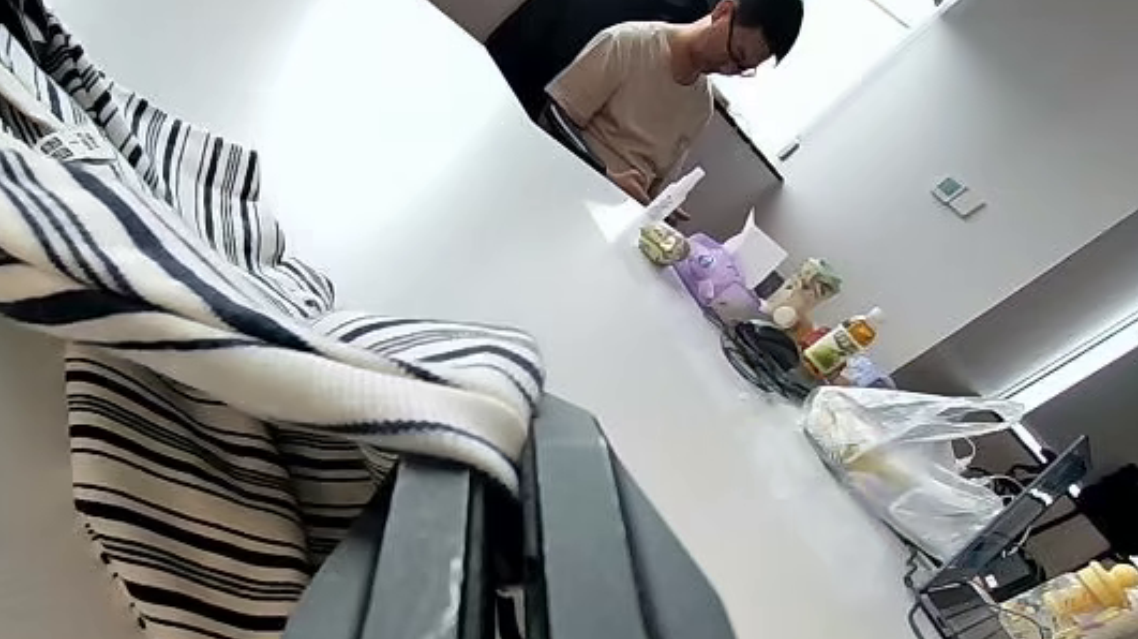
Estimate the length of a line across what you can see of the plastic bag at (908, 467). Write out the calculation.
Actual size ≈ 17.5 cm
Edges: (902, 535), (915, 396)
Size in pixels = √((915 - 902)² + (535 - 396)²) = 140 px
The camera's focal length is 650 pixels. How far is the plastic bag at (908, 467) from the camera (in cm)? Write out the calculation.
Distance from the camera = focal length · actual size / size in pixels = 650 · 17.5 / 140 = 81.2 cm
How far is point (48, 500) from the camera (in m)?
0.175
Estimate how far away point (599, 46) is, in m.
1.601
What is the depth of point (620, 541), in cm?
6.7
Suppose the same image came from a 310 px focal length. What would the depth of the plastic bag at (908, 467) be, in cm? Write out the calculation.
Distance from the camera = focal length · actual size / size in pixels = 310 · 17.5 / 140 = 38.8 cm
